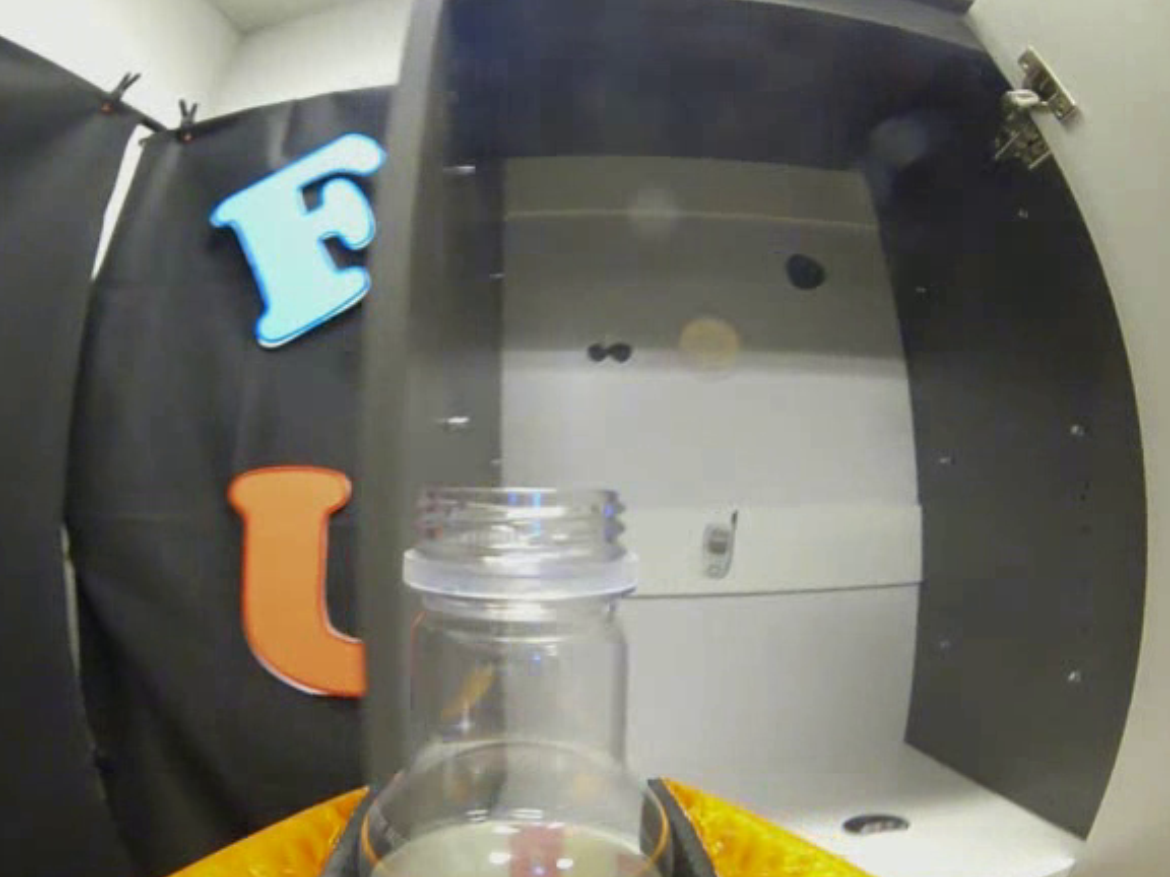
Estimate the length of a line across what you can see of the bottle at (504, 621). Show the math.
Real size: about 3.2 cm
Edge pixels: (419, 618), (617, 626)
Apparent size = sqrt((617 - 419)^2 + (626 - 618)^2) = 198 px
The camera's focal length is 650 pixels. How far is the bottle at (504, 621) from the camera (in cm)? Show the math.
Depth = focal length * real size / apparent size = 650 * 3.2 / 198 = 10.5 cm
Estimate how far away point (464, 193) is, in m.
0.320
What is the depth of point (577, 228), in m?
0.510
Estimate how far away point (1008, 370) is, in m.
0.328
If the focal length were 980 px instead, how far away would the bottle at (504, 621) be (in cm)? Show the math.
Depth = focal length * real size / apparent size = 980 * 3.2 / 198 = 15.8 cm
